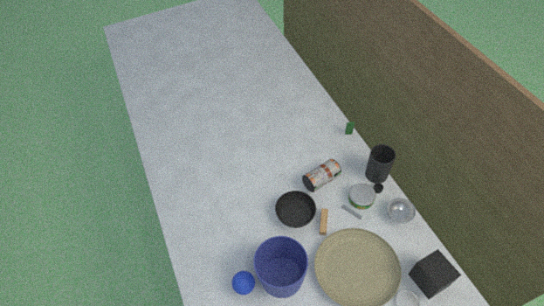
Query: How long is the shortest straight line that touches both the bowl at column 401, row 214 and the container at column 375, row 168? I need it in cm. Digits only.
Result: 8.2
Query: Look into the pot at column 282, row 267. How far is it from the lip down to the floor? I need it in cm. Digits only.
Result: 12.3
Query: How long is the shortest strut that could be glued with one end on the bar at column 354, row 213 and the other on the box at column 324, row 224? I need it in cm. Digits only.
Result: 4.7
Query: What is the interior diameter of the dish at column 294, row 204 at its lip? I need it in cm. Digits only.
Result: 12.5
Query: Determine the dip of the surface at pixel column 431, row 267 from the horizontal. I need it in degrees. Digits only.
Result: 0
